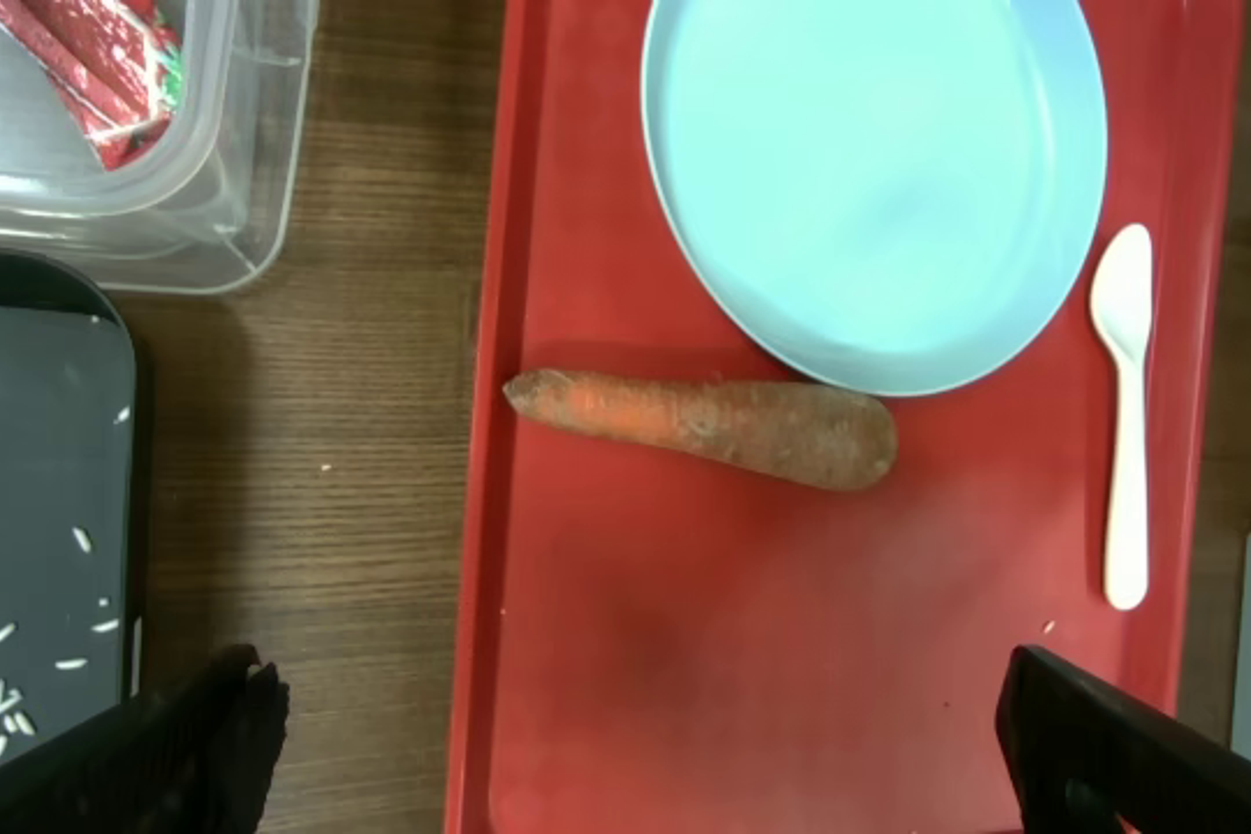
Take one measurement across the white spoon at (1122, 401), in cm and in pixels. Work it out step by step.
Real size ≈ 15.8 cm
Edge pixels: (1122, 230), (1122, 610)
Size in pixels = 610 − 230 = 380 px
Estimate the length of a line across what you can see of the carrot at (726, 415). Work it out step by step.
Real size ≈ 12.0 cm
Edge pixels: (530, 371), (894, 453)
Size in pixels = √((894 − 530)² + (453 − 371)²) = 373 px
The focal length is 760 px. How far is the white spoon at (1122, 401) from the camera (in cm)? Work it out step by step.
Depth = focal length × real size ÷ size in pixels = 760 × 15.8 ÷ 380 = 31.6 cm
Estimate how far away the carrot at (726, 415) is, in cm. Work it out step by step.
Depth = focal length × real size ÷ size in pixels = 760 × 12.0 ÷ 373 = 24.5 cm
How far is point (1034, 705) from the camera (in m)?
0.087
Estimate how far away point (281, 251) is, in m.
0.220
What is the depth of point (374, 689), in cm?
23.2
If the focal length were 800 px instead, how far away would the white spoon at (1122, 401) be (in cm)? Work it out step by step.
Depth = focal length × real size ÷ size in pixels = 800 × 15.8 ÷ 380 = 33.3 cm
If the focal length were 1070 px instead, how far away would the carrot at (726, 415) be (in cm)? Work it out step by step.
Depth = focal length × real size ÷ size in pixels = 1070 × 12.0 ÷ 373 = 34.4 cm
